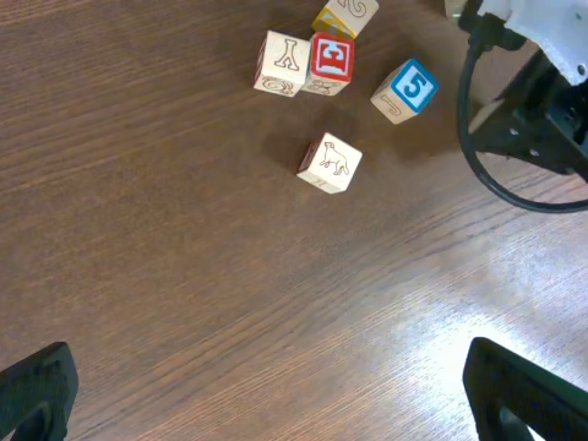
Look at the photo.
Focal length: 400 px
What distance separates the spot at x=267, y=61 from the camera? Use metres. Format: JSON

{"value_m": 0.260}

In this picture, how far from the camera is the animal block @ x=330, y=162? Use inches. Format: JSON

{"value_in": 10.6}

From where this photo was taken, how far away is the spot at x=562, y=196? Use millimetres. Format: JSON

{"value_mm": 363}

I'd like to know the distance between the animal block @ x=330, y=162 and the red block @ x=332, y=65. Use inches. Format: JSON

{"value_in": 2.6}

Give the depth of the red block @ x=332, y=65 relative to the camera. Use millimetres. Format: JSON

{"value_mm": 272}

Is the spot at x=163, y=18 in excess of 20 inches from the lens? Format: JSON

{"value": false}

